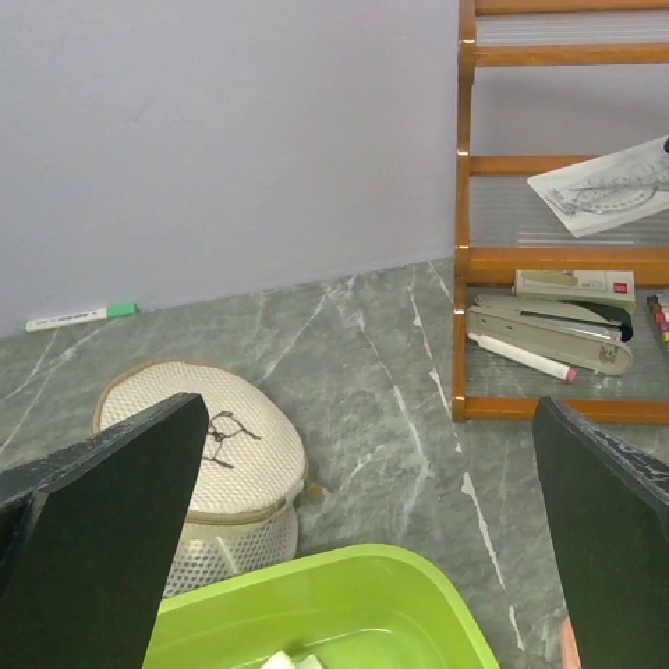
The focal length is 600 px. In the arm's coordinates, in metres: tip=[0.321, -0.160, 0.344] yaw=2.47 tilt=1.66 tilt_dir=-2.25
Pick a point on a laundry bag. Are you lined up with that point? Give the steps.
Laundry bag: pixel (240, 519)
Spot straight below the gripper: below the image
Offset right in the image ≈ -0.112 m
Offset up in the image ≈ 0.099 m
Image right, in the arm's axes = (cos(yaw), sin(yaw)) = (cos(2.47), sin(2.47)) = (-0.783, 0.622)
Image up, in the arm's axes = (-sin(yaw), cos(yaw)) = (-0.622, -0.783)
Move = offset right × image right + offset up × image up = -0.112 × (-0.783, 0.622) + 0.099 × (-0.622, -0.783) = (0.026, -0.147) m
New position = tip + move = (0.321, -0.160) + (0.026, -0.147) = (0.347, -0.307) m
Length of the move = √(0.026² + (-0.147)²) = 0.149 m
Lined up (within 0.02 m)? 0.149 ≥ 0.02, so no
